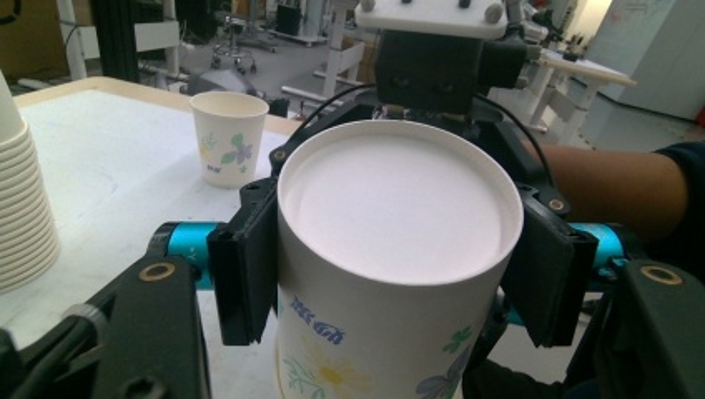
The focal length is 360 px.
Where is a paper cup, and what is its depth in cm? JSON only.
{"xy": [236, 123], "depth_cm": 32.9}
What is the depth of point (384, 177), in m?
0.082
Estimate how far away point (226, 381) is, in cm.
20.3
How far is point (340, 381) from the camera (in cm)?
7.6
